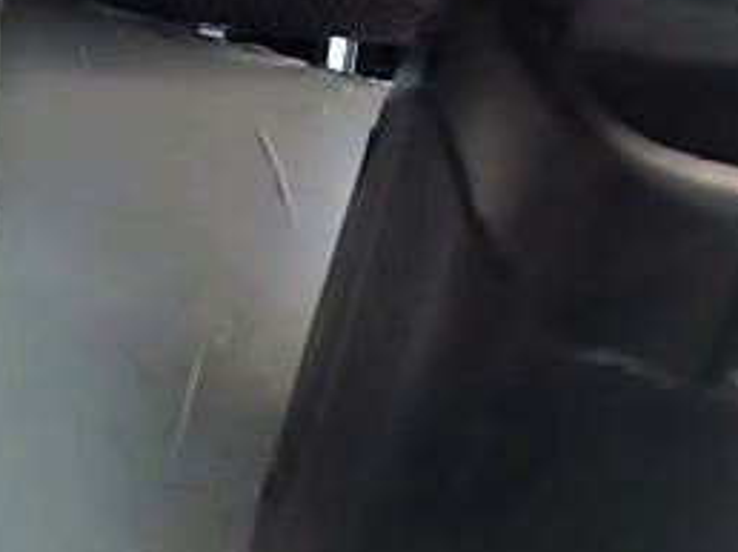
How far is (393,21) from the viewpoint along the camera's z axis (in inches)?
2.77

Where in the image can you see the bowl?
(101, 333)

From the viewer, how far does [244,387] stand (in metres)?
0.082

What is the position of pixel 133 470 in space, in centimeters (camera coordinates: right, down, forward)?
(-2.2, 1.8, 8.1)

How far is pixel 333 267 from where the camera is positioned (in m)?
0.070

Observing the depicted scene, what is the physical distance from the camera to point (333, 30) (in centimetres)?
7.6

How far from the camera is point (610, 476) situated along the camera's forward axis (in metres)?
0.060

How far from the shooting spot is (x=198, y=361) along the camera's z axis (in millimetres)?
80

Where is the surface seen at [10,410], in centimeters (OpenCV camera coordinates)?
(-3.2, 1.2, 7.5)

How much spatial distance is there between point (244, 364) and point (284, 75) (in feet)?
0.092

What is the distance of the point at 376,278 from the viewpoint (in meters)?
0.064

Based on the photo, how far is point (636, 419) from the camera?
0.058 m
